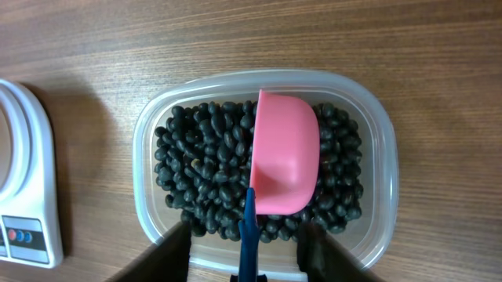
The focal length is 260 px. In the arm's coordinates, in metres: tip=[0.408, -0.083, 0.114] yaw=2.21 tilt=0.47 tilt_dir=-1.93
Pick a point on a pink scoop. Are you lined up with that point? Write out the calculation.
Pink scoop: pixel (285, 165)
Spot straight below the gripper: (267, 206)
Gap right in the picture ≈ 0.009 m
Gap up in the picture ≈ 0.022 m
Picture right, in the arm's axes = (cos(yaw), sin(yaw)) = (cos(2.21), sin(2.21)) = (-0.597, 0.803)
Picture up, in the arm's axes = (-sin(yaw), cos(yaw)) = (-0.803, -0.597)
Move = gap right × picture right + gap up × picture up = 0.009 × (-0.597, 0.803) + 0.022 × (-0.803, -0.597) = (-0.023, -0.006) m
Target = tip + move = (0.408, -0.083) + (-0.023, -0.006) = (0.385, -0.089) m
Distance to move = √((-0.023)² + (-0.006)²) = 0.024 m
Lined up (within 0.02 m)? 0.024 ≥ 0.02, so no
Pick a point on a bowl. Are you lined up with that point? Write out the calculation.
Bowl: pixel (318, 86)
Spot straight below the gripper: (267, 206)
Gap right in the picture ≈ 0.023 m
Gap up in the picture ≈ 0.063 m
Picture right, in the arm's axes = (cos(yaw), sin(yaw)) = (cos(2.21), sin(2.21)) = (-0.597, 0.803)
Picture up, in the arm's axes = (-sin(yaw), cos(yaw)) = (-0.803, -0.597)
Move = gap right × picture right + gap up × picture up = 0.023 × (-0.597, 0.803) + 0.063 × (-0.803, -0.597) = (-0.064, -0.019) m
Target = tip + move = (0.408, -0.083) + (-0.064, -0.019) = (0.344, -0.102) m
Distance to move = √((-0.064)² + (-0.019)²) = 0.067 m
Lined up (within 0.02 m)? 0.067 ≥ 0.02, so no
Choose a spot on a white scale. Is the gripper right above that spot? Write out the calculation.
White scale: pixel (30, 237)
Spot straight below the gripper: (267, 206)
Gap right in the picture ≈ -0.293 m
Gap up in the picture ≈ -0.085 m
Picture right, in the arm's axes = (cos(yaw), sin(yaw)) = (cos(2.21), sin(2.21)) = (-0.597, 0.803)
Picture up, in the arm's axes = (-sin(yaw), cos(yaw)) = (-0.803, -0.597)
Move = gap right × picture right + gap up × picture up = -0.293 × (-0.597, 0.803) + (-0.085) × (-0.803, -0.597) = (0.243, -0.185) m
Target = tip + move = (0.408, -0.083) + (0.243, -0.185) = (0.651, -0.268) m
Distance to move = √(0.243² + (-0.185)²) = 0.305 m
Lined up (within 0.02 m)? 0.305 ≥ 0.02, so no
